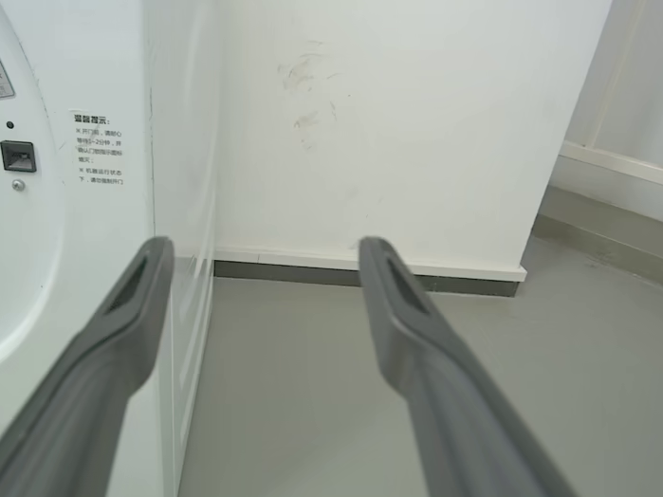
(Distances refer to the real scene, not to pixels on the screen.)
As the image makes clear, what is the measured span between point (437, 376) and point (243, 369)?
2.596 ft

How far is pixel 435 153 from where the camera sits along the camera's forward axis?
97.7 cm

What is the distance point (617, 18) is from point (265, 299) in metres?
1.31

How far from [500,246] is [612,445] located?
1.426 ft

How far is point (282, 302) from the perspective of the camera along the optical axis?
102.2 cm

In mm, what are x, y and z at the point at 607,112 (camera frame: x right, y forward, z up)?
(845, 1551, 423)

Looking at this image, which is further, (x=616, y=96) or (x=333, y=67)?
(x=616, y=96)

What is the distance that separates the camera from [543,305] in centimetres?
113.8

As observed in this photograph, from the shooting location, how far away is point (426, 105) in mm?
928

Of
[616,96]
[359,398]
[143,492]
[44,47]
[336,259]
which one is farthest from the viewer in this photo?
[616,96]

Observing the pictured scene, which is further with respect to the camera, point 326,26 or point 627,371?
point 627,371

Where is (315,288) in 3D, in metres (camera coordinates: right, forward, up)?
(-0.038, 1.079, -0.090)

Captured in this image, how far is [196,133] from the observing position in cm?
50.8

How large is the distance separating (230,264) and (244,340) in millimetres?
221

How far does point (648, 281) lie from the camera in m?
1.30

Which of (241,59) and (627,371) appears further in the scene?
(627,371)

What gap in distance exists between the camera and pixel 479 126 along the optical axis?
3.154 ft

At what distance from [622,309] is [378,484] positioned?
0.79 metres

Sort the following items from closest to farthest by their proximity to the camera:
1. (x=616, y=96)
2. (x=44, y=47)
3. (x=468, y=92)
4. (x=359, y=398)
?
1. (x=44, y=47)
2. (x=359, y=398)
3. (x=468, y=92)
4. (x=616, y=96)

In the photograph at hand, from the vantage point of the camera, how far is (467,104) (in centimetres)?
93.9

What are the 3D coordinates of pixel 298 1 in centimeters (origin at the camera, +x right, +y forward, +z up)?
(-5.7, 80.8, 43.7)

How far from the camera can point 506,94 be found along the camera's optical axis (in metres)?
0.94

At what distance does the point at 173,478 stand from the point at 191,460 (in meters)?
0.14
